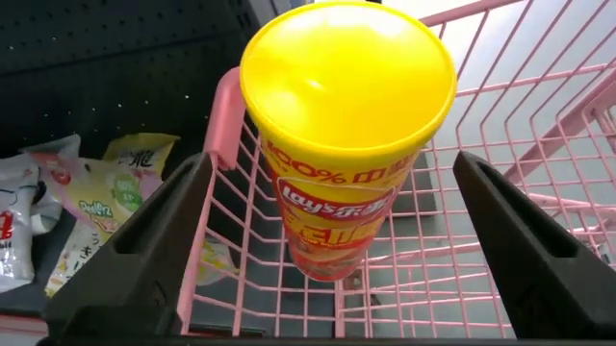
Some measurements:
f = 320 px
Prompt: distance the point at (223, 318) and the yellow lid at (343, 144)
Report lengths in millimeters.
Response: 354 millimeters

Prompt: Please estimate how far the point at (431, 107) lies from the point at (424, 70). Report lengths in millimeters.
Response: 15 millimeters

